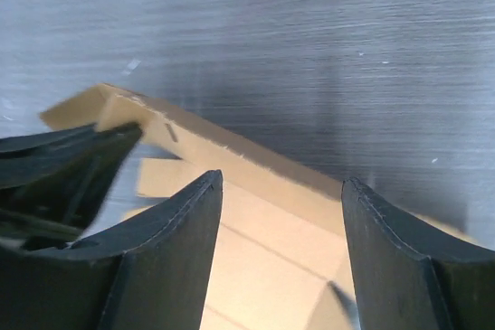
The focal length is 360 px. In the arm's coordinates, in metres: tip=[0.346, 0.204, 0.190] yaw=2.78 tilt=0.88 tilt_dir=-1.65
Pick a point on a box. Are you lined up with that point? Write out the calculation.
Box: at (272, 307)
Spot straight below the gripper: (346, 153)
Error right in the image ≈ -0.063 m
Error up in the image ≈ -0.145 m
Image right, in the arm's axes = (cos(yaw), sin(yaw)) = (cos(2.78), sin(2.78)) = (-0.935, 0.354)
Image up, in the arm's axes = (-sin(yaw), cos(yaw)) = (-0.354, -0.935)
Move = error right × image right + error up × image up = -0.063 × (-0.935, 0.354) + (-0.145) × (-0.354, -0.935) = (0.110, 0.113) m
Goal = tip + move = (0.346, 0.204) + (0.110, 0.113) = (0.456, 0.317) m
Distance to move = √(0.110² + 0.113²) = 0.158 m
Lined up (within 0.02 m)? 0.158 ≥ 0.02, so no
